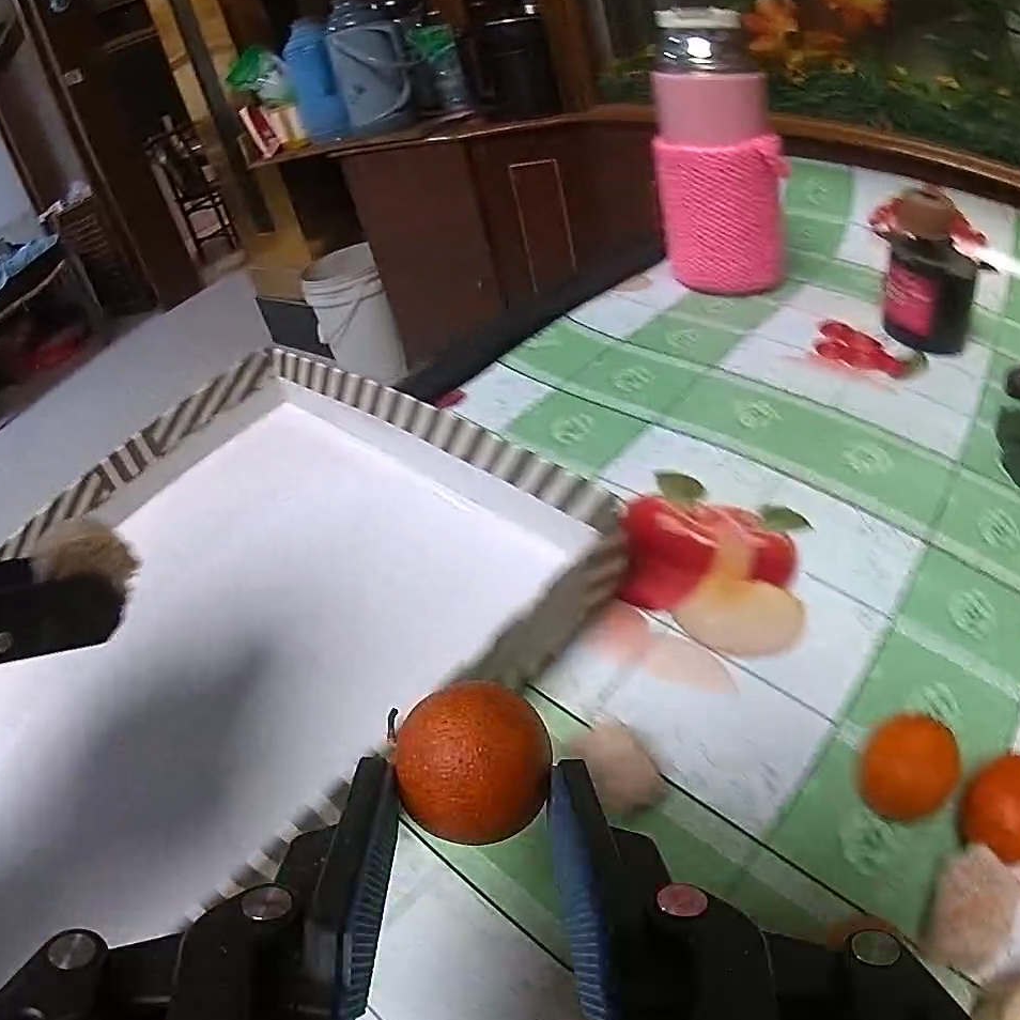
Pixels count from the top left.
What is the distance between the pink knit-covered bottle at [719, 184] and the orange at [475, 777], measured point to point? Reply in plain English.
Taking depth into account, the pink knit-covered bottle at [719, 184] and the orange at [475, 777] are 35.6 centimetres apart.

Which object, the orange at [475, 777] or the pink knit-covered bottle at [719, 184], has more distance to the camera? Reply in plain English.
Of the orange at [475, 777] and the pink knit-covered bottle at [719, 184], the one farther from the camera is the pink knit-covered bottle.

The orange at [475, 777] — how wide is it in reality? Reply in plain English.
To fit around the orange at [475, 777], the fingers should spread 2.9 centimetres.

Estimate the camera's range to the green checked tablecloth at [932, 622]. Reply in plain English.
In camera coordinates, the green checked tablecloth at [932, 622] has a depth of 18.8 centimetres.

